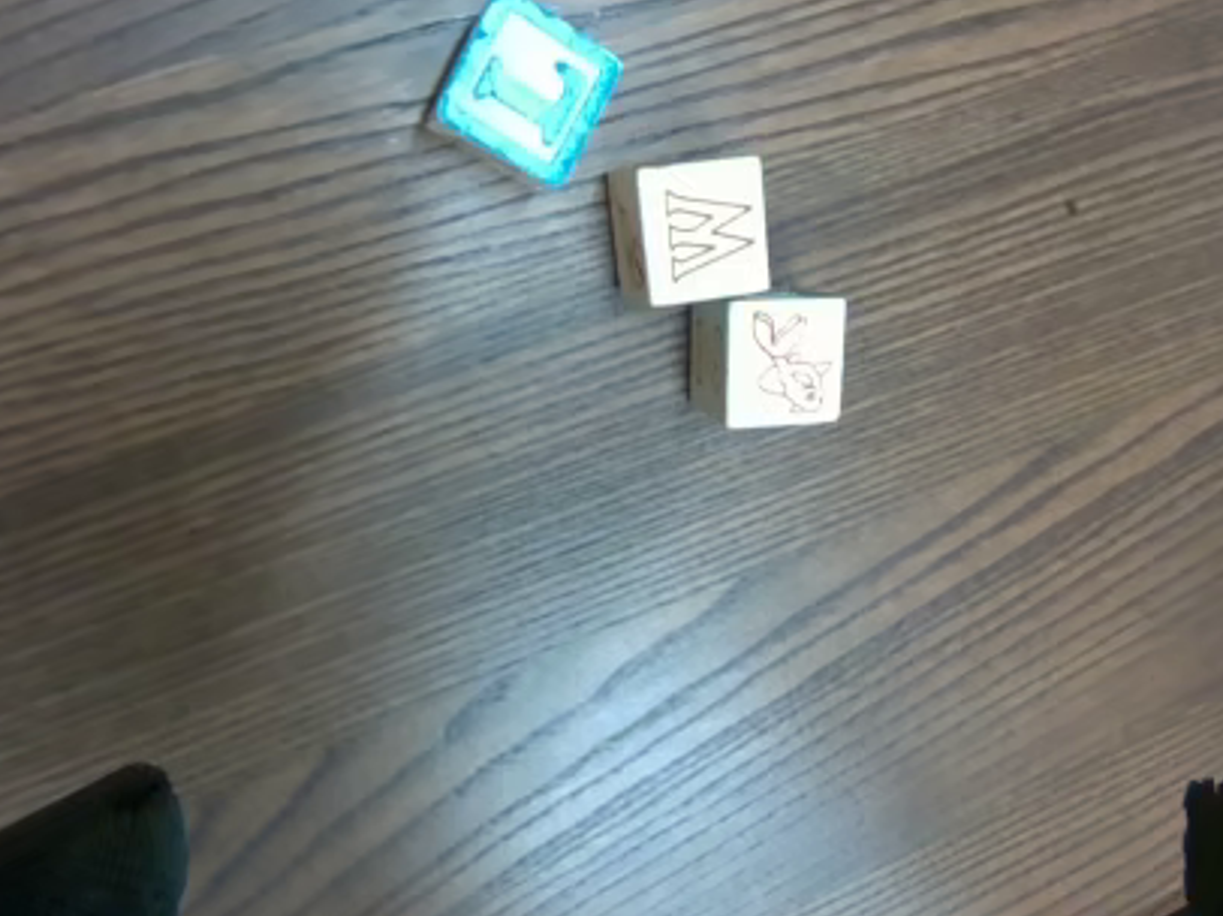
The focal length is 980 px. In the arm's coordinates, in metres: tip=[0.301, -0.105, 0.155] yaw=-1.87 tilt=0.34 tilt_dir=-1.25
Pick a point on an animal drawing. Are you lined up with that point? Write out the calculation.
Animal drawing: pixel (796, 378)
Spot straight below the gripper: (489, 445)
Offset right in the picture ≈ 0.069 m
Offset up in the picture ≈ 0.019 m
Picture right, in the arm's axes = (cos(yaw), sin(yaw)) = (cos(-1.87), sin(-1.87)) = (-0.295, -0.956)
Picture up, in the arm's axes = (-sin(yaw), cos(yaw)) = (0.956, -0.295)
Move = offset right × picture right + offset up × picture up = 0.069 × (-0.295, -0.956) + 0.019 × (0.956, -0.295) = (-0.002, -0.072) m
Goal = tip + move = (0.301, -0.105) + (-0.002, -0.072) = (0.299, -0.177) m
Distance to move = √((-0.002)² + (-0.072)²) = 0.072 m
Lined up (within 0.02 m)? 0.072 ≥ 0.02, so no
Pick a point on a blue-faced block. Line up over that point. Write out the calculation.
Blue-faced block: pixel (534, 76)
Spot straight below the gripper: (489, 445)
Offset right in the picture ≈ 0.009 m
Offset up in the picture ≈ 0.084 m
Picture right, in the arm's axes = (cos(yaw), sin(yaw)) = (cos(-1.87), sin(-1.87)) = (-0.295, -0.956)
Picture up, in the arm's axes = (-sin(yaw), cos(yaw)) = (0.956, -0.295)
Move = offset right × picture right + offset up × picture up = 0.009 × (-0.295, -0.956) + 0.084 × (0.956, -0.295) = (0.078, -0.033) m
Goal = tip + move = (0.301, -0.105) + (0.078, -0.033) = (0.379, -0.138) m
Distance to move = √(0.078² + (-0.033)²) = 0.085 m
Lined up to begin with (within 0.02 m)? 0.085 ≥ 0.02, so no
